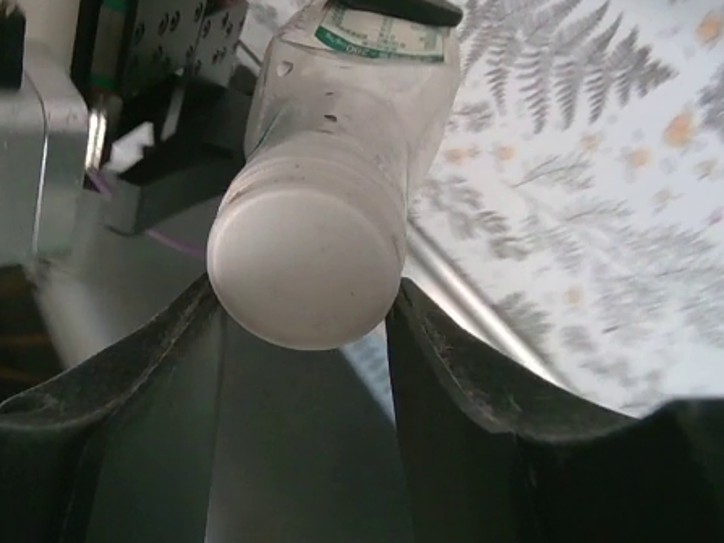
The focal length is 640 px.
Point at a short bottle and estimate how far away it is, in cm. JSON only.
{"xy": [360, 85], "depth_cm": 18.4}
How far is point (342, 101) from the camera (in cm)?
17.4
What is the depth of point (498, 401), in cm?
7.5
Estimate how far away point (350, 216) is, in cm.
11.5
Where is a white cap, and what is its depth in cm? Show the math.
Location: (305, 253)
Opposite edges: (280, 345), (334, 159)
Span in the image = sqrt((334 - 280)^2 + (345 - 159)^2) = 194 px
Actual span: about 3.8 cm
Depth = focal length * actual span / span in the image = 640 * 3.8 / 194 = 12.5 cm
